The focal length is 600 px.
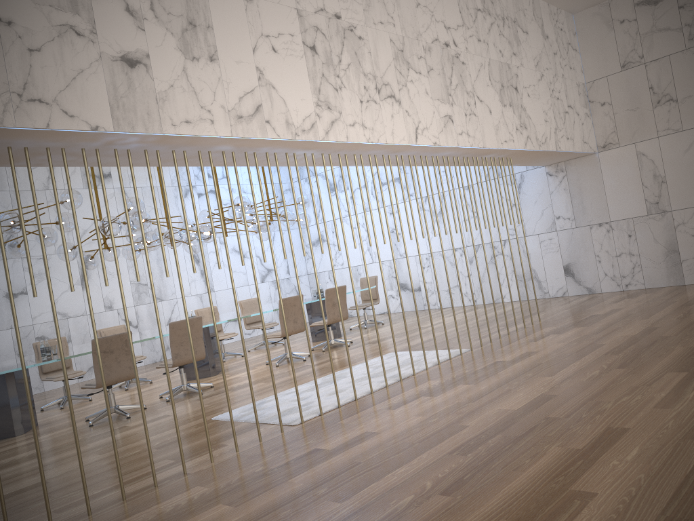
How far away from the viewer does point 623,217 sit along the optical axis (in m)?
10.5

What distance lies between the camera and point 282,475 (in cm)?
405

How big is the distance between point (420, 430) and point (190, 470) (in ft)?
5.79

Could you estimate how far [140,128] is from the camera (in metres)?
4.28

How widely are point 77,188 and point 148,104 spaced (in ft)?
28.2

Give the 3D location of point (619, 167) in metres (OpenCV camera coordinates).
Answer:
(4.75, -1.61, 10.48)

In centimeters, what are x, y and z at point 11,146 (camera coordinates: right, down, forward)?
(-226, -77, 404)

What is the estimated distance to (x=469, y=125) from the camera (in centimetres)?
758

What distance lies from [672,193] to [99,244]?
30.2 feet

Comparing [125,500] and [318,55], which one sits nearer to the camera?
[125,500]

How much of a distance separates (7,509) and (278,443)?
201cm

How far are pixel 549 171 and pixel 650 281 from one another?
2670mm

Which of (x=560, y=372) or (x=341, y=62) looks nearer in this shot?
(x=560, y=372)

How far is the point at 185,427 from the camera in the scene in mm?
6045

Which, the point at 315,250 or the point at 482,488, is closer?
the point at 482,488

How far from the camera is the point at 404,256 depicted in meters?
13.9

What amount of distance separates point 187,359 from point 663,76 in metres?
8.68

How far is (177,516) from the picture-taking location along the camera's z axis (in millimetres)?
3639

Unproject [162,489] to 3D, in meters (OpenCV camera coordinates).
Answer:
(-1.29, 1.60, 4.20)

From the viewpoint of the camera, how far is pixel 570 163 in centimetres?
1105

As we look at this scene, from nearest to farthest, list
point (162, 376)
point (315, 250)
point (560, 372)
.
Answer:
1. point (560, 372)
2. point (162, 376)
3. point (315, 250)

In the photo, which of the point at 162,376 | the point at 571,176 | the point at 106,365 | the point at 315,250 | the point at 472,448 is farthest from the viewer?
the point at 315,250

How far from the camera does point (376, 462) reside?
3.97 meters
